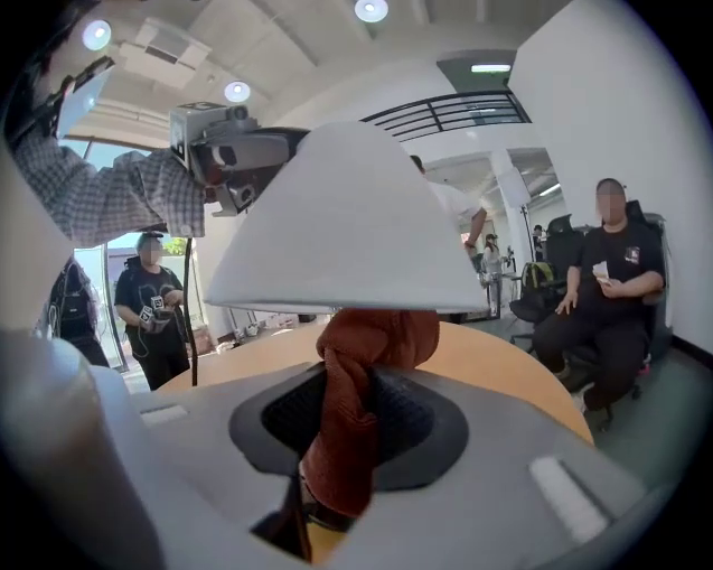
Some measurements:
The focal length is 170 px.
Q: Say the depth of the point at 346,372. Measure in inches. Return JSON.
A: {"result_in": 3.6}
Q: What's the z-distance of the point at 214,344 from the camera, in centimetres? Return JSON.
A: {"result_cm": 261.6}
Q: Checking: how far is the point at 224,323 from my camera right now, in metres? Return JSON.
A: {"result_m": 2.973}
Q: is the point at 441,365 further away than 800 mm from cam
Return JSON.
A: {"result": false}
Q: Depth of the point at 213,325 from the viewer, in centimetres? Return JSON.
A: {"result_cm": 276.1}
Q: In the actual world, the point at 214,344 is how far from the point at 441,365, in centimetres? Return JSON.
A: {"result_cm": 385.6}
